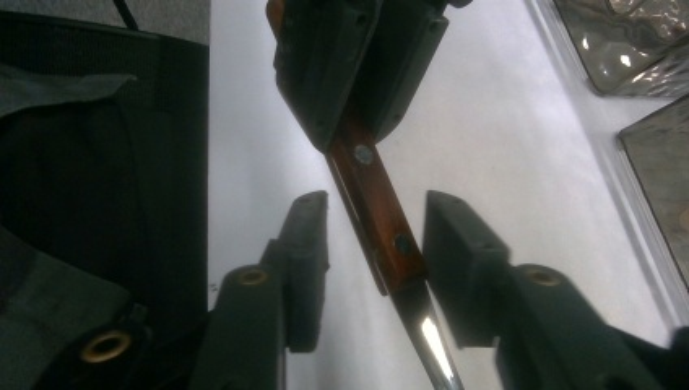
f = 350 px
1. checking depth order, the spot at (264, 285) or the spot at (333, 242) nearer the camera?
spot at (264, 285)
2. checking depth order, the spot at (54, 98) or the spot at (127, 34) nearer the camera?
spot at (54, 98)
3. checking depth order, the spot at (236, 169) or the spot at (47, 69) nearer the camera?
spot at (236, 169)
